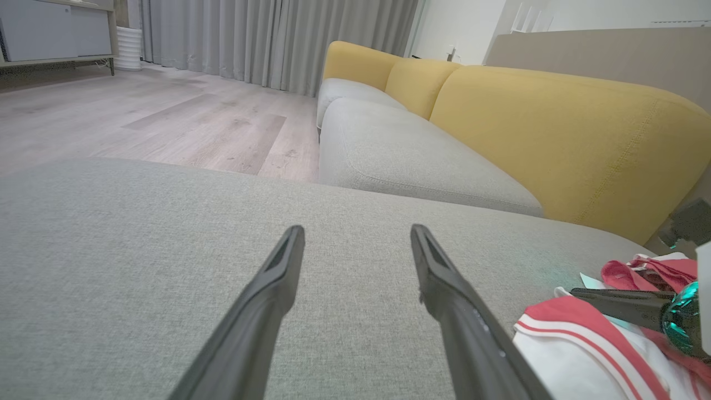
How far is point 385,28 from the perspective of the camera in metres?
3.158

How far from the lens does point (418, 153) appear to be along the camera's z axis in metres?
0.737

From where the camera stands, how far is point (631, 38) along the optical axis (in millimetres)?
876

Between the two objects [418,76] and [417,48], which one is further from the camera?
[417,48]

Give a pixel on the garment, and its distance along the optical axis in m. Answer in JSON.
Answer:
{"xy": [583, 356], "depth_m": 0.175}

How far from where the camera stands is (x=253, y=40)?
3.044 meters

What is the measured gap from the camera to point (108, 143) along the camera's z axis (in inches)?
44.88

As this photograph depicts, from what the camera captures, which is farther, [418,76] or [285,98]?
[285,98]

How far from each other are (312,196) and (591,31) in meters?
1.389

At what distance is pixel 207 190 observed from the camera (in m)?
0.319

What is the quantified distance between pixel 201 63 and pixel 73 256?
3736mm

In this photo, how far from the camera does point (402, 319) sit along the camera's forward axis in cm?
20.6

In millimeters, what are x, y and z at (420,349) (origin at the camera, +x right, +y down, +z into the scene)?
(45, 95, 189)

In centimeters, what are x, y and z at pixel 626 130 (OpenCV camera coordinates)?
(62.9, -19.5, 60.5)

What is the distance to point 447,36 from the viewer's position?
7.297ft

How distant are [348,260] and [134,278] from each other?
16.3 centimetres

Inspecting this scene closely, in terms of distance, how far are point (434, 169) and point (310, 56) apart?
3180mm

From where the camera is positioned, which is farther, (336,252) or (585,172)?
(585,172)
